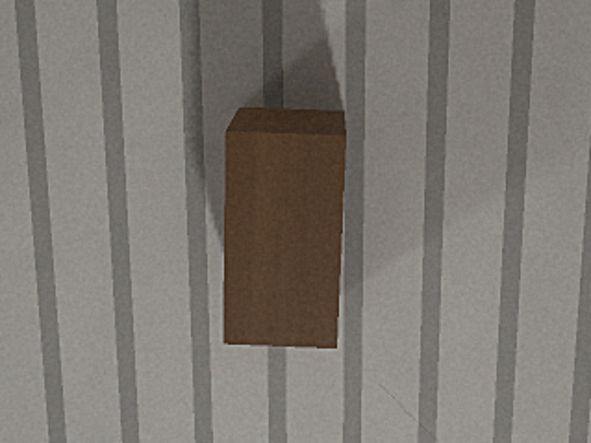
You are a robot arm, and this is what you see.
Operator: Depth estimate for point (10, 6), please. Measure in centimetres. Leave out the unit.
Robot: 23.7
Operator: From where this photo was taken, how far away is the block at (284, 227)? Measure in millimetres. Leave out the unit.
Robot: 214
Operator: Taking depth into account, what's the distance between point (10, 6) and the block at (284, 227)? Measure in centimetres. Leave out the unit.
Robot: 8.7
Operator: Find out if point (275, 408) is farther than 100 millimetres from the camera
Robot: Yes.
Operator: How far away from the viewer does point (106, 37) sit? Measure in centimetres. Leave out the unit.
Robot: 23.8
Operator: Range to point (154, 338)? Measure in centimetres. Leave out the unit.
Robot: 25.8
